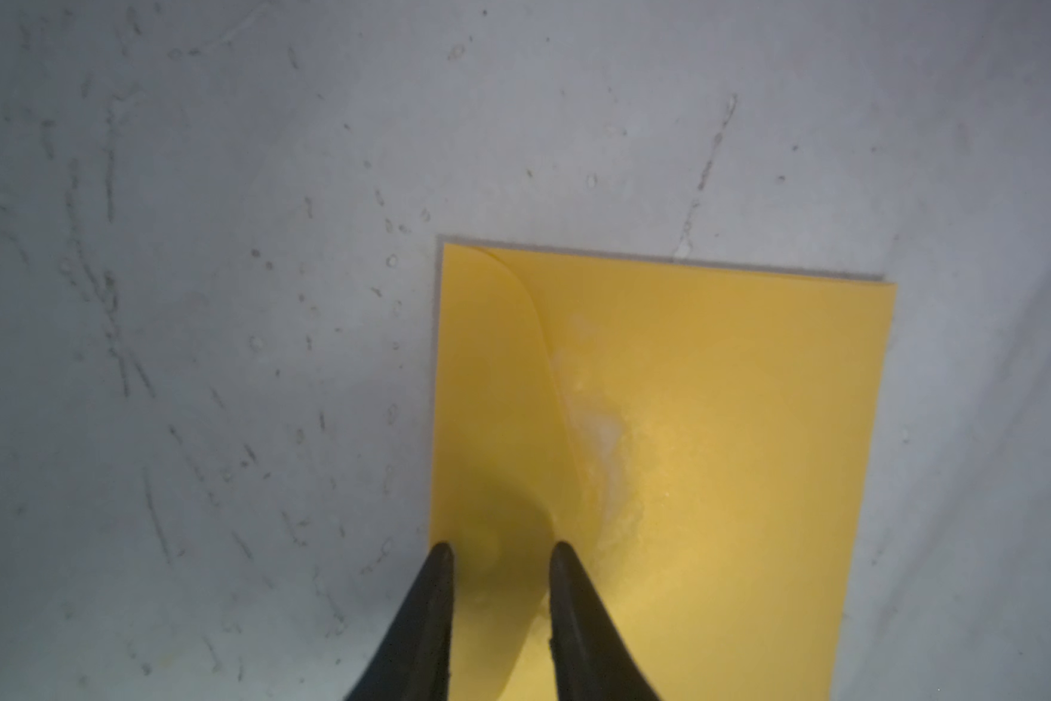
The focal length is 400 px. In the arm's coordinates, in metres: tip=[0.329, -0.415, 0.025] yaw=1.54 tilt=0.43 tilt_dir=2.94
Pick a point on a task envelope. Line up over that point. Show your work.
Task envelope: pixel (718, 480)
Going straight down, the gripper lands at: (505, 557)
Gap right in the image ≈ 0.053 m
Gap up in the image ≈ 0.016 m
Image right, in the arm's axes = (cos(yaw), sin(yaw)) = (cos(1.54), sin(1.54)) = (0.031, 1.000)
Image up, in the arm's axes = (-sin(yaw), cos(yaw)) = (-1.000, 0.031)
Move = gap right * image right + gap up * image up = 0.053 * (0.031, 1.000) + 0.016 * (-1.000, 0.031) = (-0.014, 0.053) m
New position = tip + move = (0.329, -0.415) + (-0.014, 0.053) = (0.315, -0.362) m
Length of the move = sqrt((-0.014)^2 + 0.053^2) = 0.055 m
Already lined up (within 0.02 m)? 0.055 >= 0.02, so no
